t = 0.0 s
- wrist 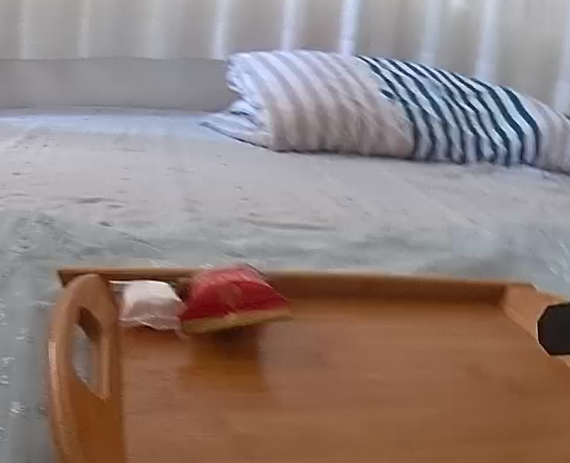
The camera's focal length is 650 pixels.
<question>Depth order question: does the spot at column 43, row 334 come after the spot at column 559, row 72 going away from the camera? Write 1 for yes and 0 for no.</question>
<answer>0</answer>
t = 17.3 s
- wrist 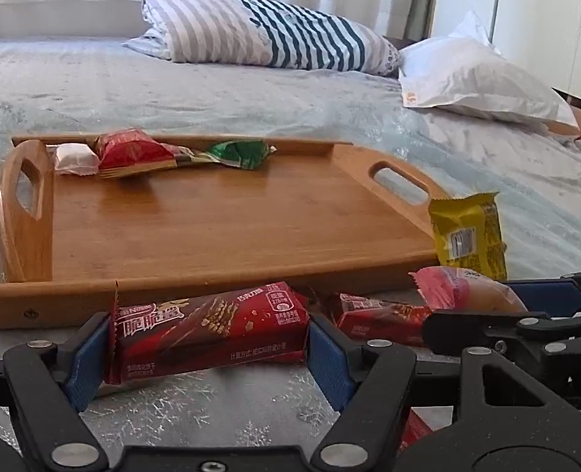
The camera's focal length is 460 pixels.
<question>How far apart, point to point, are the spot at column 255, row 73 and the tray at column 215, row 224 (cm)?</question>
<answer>90.9</answer>
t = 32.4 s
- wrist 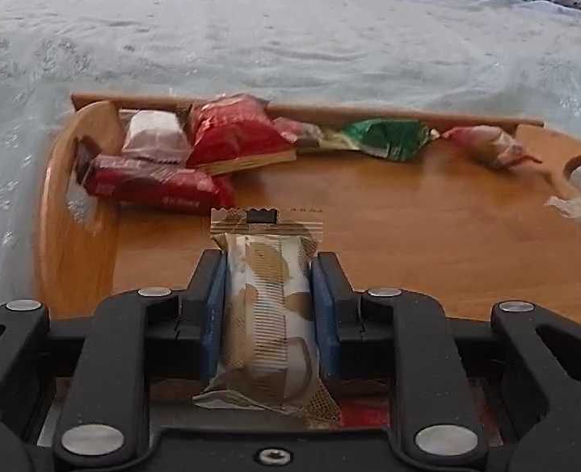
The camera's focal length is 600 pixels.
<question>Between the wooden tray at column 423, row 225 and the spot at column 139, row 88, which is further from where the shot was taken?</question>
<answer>spot at column 139, row 88</answer>
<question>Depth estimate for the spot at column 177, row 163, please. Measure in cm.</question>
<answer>35.3</answer>
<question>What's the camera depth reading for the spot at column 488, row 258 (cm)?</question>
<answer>31.8</answer>
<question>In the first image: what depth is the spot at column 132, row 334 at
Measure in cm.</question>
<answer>37.6</answer>
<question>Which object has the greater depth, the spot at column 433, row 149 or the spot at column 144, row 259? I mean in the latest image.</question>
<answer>spot at column 433, row 149</answer>
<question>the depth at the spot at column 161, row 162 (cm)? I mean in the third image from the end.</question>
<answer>98.1</answer>
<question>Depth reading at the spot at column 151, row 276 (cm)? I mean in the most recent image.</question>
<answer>27.1</answer>
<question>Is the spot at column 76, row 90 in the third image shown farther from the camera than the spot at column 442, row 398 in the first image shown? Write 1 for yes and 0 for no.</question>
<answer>1</answer>
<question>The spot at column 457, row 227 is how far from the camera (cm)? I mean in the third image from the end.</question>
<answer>82.9</answer>
